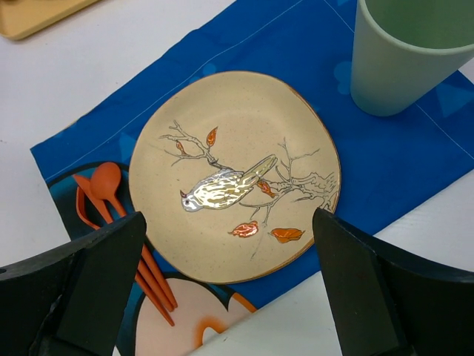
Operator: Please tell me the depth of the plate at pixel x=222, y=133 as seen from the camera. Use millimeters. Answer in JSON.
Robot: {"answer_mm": 298}
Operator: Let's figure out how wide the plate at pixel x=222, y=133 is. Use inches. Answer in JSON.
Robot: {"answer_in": 7.6}
